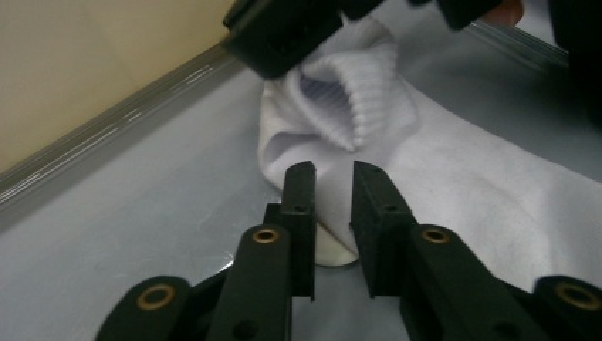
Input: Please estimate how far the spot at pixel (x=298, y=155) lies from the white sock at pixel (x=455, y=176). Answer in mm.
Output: 60 millimeters.
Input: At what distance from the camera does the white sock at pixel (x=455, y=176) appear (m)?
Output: 0.115 meters.
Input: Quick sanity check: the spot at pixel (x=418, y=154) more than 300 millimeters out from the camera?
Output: Nope.
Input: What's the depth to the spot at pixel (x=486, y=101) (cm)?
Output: 14.6 centimeters.
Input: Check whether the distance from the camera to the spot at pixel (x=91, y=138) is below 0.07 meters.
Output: Nope.
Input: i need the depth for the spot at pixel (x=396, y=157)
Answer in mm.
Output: 127 millimeters.
